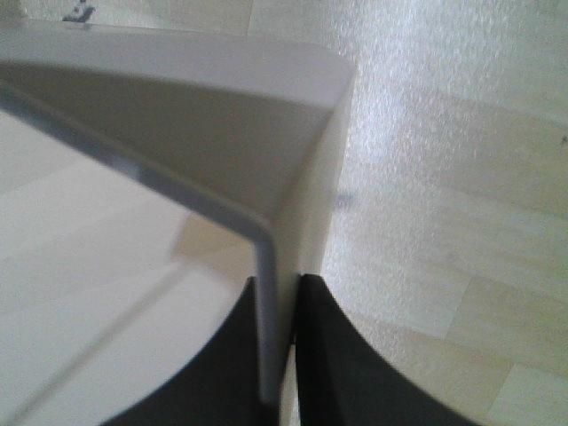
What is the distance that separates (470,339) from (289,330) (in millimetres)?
710

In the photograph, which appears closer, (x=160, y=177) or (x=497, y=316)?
(x=160, y=177)

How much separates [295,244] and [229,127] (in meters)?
0.03

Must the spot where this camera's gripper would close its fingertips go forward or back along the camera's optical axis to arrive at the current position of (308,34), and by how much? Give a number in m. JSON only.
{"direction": "forward", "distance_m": 0.519}

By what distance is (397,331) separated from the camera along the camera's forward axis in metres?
0.74

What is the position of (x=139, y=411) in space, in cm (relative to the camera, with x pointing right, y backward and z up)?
(-2.2, -6.8, -3.3)

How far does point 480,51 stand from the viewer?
60.7cm

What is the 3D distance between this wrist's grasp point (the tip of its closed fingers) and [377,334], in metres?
0.67

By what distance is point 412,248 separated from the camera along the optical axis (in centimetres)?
69.4

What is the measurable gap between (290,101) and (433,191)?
23.61 inches

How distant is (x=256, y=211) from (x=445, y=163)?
640mm

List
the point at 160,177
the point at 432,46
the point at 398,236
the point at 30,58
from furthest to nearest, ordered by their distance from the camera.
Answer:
the point at 398,236, the point at 432,46, the point at 30,58, the point at 160,177

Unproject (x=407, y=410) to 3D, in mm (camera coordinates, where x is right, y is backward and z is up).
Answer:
(18, -63, -30)

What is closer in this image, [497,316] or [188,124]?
[188,124]

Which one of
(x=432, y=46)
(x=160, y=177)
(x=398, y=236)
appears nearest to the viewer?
(x=160, y=177)

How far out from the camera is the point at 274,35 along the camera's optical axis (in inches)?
25.57

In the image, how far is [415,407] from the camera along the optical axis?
65 mm

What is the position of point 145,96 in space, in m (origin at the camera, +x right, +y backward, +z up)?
(-0.025, -0.082, 0.019)

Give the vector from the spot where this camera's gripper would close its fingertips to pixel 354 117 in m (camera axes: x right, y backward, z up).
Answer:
(0.106, -0.536, 0.148)

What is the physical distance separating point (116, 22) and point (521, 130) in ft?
2.02

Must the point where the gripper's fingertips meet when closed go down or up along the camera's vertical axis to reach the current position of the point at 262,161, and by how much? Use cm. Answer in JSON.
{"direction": "up", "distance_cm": 3.6}

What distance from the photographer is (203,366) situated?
0.243ft

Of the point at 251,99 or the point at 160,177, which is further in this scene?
the point at 251,99

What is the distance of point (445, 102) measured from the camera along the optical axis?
0.63 meters

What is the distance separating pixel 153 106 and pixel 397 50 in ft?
1.99

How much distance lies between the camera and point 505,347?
0.71 m

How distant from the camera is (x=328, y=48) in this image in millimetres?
648
